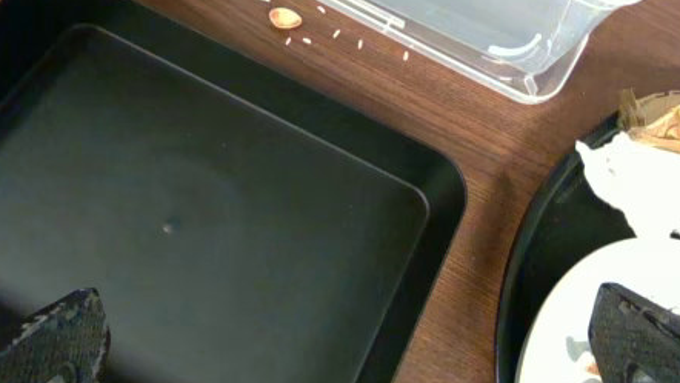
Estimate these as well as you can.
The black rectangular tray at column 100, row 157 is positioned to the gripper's left.
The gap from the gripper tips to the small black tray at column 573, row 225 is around 23.5 cm.
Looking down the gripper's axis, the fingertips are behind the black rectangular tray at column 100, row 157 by 17.5 cm.
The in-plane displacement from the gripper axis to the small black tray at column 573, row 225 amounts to 12.8 cm right and 10.2 cm down.
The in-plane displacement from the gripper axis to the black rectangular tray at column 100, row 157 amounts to 14.2 cm left and 6.2 cm down.
